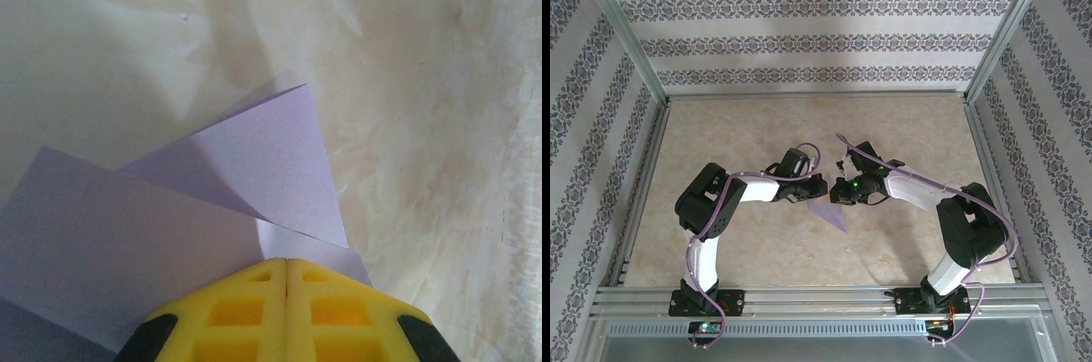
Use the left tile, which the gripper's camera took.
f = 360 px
For the fingertips to be even with the paper at pixel (263,162), the arm must advance 0.009 meters.
Going by the hand-eye camera, the hand must shift toward the paper at pixel (263,162) up.
To be in line with the paper at pixel (263,162), the fingertips should slide 0.006 meters left.
